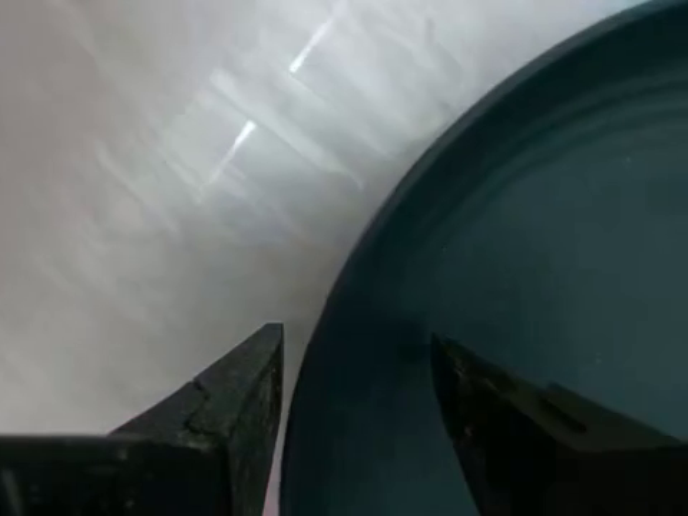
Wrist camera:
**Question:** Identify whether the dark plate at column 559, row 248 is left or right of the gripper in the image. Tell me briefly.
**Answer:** To reach the dark plate at column 559, row 248, the hand has to go right.

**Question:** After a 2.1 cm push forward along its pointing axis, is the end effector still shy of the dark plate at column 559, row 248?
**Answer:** No.

